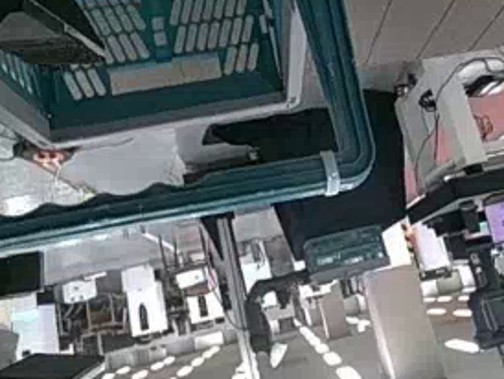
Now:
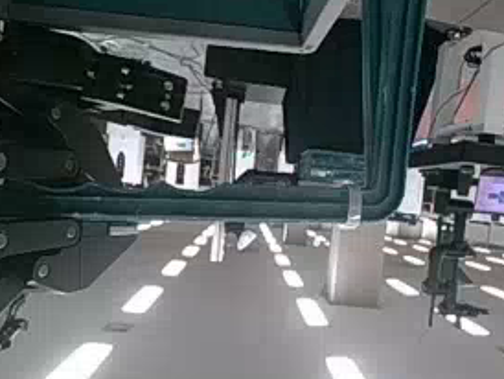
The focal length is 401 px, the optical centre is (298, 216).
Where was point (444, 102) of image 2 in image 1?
[419, 149]
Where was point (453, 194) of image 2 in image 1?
[466, 234]
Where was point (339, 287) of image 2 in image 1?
[398, 368]
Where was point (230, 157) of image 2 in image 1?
[236, 274]
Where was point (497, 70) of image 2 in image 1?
[454, 105]
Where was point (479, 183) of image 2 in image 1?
[486, 214]
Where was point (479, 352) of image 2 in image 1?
out of view
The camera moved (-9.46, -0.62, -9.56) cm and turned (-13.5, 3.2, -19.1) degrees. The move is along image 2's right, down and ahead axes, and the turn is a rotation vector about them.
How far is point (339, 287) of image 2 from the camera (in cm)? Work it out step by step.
In image 1: (398, 368)
Lens distortion: small
Corrected for the turn = (398, 368) rotated by (13.5, -3.2, 19.1) degrees = (333, 286)
Disparity in x = 333 − 339 = -6 px, too small to triangulate
Depth ≈ 612.9 cm
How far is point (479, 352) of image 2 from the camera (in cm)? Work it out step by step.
In image 1: out of view, so can't triangulate
Depth ≈ 462.6 cm
